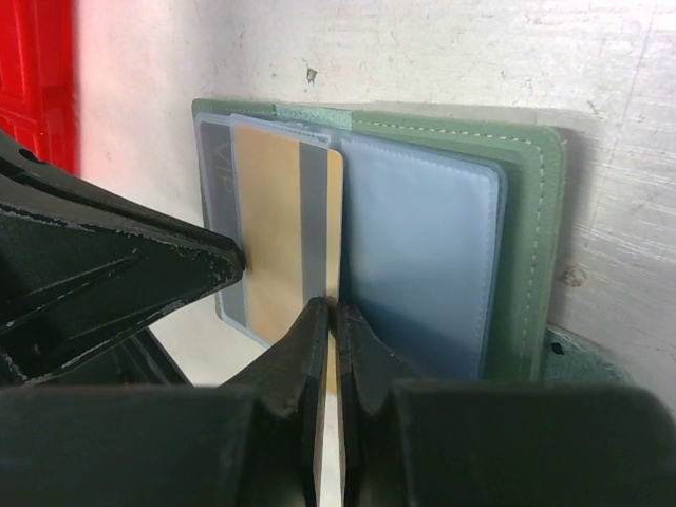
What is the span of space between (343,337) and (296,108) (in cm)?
7.9

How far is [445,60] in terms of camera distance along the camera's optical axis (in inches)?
4.08

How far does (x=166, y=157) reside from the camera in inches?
9.84

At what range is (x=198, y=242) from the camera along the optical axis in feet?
0.54

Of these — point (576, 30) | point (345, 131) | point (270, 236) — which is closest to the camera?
point (576, 30)

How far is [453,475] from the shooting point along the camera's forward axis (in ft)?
0.10

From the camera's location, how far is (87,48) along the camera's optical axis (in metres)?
0.31

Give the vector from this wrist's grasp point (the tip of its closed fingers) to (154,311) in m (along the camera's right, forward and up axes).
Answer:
(-0.064, 0.016, -0.003)

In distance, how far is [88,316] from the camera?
0.16 meters

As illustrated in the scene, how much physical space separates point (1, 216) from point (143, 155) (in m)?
0.15

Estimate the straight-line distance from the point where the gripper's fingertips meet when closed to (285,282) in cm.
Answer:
2.3

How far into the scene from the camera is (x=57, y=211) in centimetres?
14.1

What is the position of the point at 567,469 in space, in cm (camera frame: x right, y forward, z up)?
(1.5, 3.0, -1.4)

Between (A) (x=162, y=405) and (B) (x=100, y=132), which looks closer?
(A) (x=162, y=405)

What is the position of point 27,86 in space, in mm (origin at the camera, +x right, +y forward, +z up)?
(-222, 326, 120)

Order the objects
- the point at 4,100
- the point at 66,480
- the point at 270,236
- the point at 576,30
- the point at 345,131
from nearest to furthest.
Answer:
the point at 66,480 < the point at 576,30 < the point at 345,131 < the point at 270,236 < the point at 4,100

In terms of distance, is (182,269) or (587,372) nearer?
(587,372)

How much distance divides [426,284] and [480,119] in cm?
4.1

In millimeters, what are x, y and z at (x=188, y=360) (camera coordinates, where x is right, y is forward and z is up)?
(-103, 316, -74)

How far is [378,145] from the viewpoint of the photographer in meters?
0.12

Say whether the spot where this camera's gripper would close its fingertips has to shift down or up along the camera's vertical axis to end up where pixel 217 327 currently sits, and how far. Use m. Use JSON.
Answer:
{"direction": "down", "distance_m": 0.024}

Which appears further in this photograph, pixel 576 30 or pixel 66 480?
pixel 576 30

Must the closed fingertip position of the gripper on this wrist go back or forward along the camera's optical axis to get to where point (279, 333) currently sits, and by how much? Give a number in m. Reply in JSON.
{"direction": "forward", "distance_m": 0.027}

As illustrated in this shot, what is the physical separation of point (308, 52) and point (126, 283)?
9.9 cm

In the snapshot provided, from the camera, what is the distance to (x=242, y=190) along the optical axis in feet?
0.55

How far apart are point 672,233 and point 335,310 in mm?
83

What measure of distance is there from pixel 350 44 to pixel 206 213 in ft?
0.36
